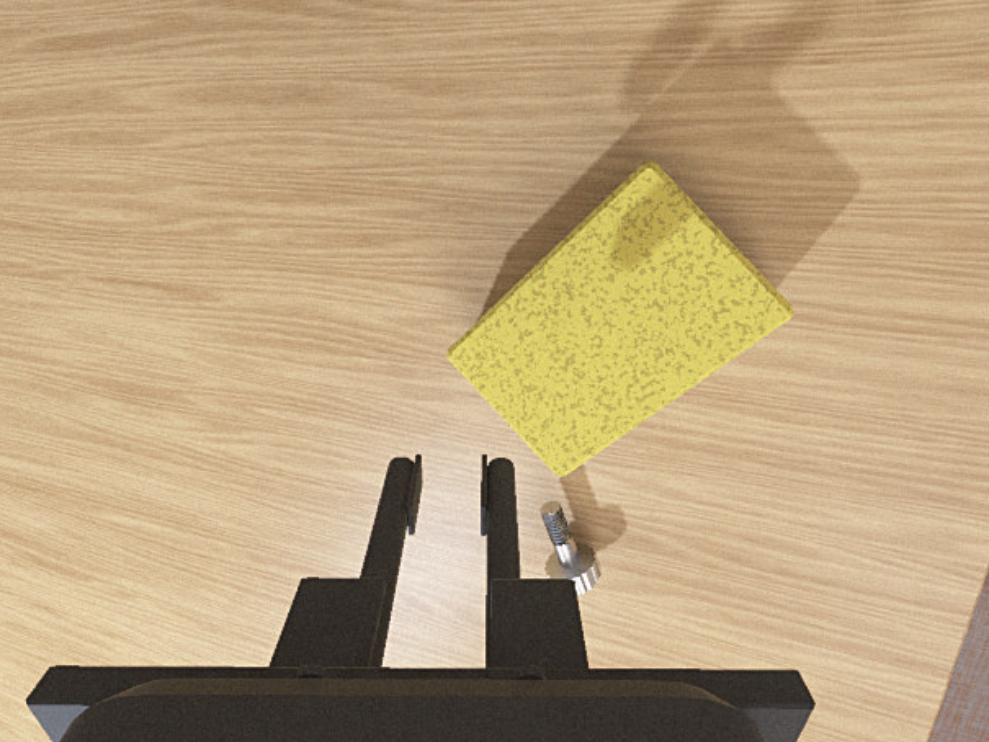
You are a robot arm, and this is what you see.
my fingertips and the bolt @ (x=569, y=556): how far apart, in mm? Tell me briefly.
Straight-line range from the fingertips to the bolt @ (x=569, y=556): 107mm.
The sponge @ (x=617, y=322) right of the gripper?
yes
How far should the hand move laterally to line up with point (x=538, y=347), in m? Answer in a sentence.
To line the gripper up with point (x=538, y=347), it needs to move 0.028m to the right.
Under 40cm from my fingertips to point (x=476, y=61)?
yes
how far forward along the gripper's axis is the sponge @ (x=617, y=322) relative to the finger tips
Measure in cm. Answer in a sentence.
The forward offset of the sponge @ (x=617, y=322) from the gripper's fingertips along the gripper's axis is 4.1cm.
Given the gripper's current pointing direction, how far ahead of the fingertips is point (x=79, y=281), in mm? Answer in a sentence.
Along where the gripper points, the separation between its tips and point (x=79, y=281) is 161mm.
